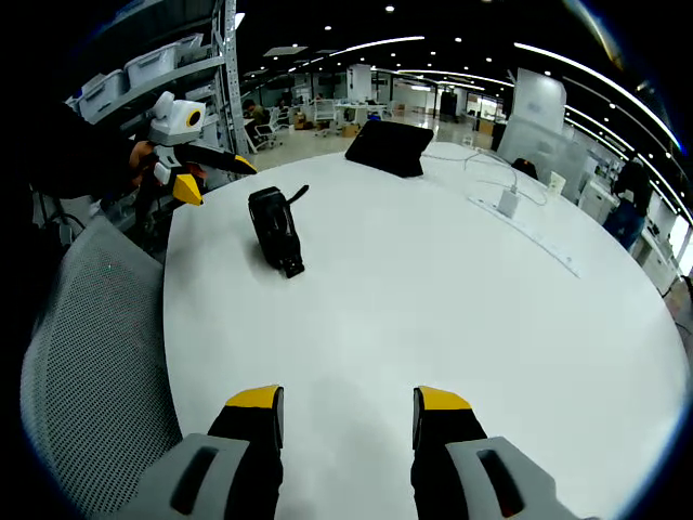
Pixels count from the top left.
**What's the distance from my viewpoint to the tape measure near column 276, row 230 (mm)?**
259mm

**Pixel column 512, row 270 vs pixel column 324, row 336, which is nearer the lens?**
pixel column 324, row 336

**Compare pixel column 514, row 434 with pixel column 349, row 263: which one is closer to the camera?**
pixel column 514, row 434

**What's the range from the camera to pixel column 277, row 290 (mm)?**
248mm

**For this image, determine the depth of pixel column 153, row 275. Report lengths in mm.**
271mm

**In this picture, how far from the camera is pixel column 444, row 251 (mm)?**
283mm

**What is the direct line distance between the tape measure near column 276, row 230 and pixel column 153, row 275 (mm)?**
240mm

